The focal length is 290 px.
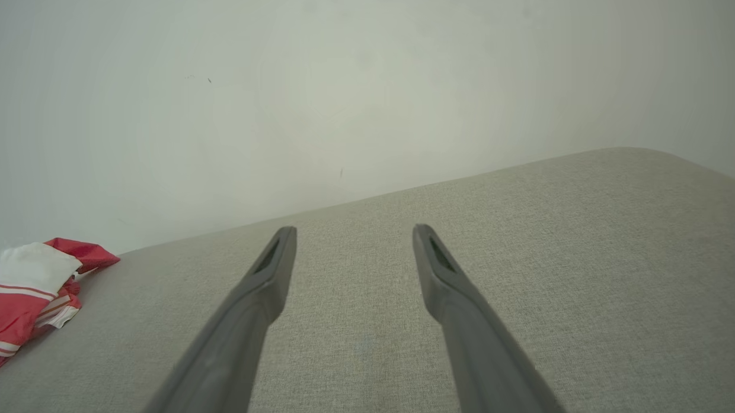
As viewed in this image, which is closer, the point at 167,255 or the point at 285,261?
the point at 285,261

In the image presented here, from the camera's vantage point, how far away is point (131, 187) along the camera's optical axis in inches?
26.73

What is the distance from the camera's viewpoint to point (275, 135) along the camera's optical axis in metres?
0.604

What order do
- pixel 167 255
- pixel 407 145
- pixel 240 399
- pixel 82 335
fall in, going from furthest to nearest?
pixel 407 145
pixel 167 255
pixel 82 335
pixel 240 399

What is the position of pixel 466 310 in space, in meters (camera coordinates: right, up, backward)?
(0.026, -0.027, -0.074)

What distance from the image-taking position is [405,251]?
0.312m

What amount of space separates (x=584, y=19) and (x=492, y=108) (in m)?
0.191

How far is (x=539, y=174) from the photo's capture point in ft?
1.309

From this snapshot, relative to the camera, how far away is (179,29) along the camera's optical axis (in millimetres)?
535

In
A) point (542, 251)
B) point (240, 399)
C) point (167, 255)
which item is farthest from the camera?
point (167, 255)

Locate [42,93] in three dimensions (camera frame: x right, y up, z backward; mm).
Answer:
(-698, 245, -598)

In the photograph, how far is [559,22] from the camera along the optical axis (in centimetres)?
49.2

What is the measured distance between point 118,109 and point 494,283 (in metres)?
0.775

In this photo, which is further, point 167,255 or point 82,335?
point 167,255

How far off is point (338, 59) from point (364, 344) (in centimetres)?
49.3

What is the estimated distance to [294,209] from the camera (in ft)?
2.200

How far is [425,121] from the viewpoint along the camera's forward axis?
1.881 feet

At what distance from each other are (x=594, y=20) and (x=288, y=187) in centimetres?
63.5

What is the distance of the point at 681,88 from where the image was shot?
1.674 feet

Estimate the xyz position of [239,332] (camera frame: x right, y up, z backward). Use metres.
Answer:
(-0.032, -0.031, -0.069)

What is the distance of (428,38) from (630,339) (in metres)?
0.511

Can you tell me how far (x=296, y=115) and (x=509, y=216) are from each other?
44.0 centimetres
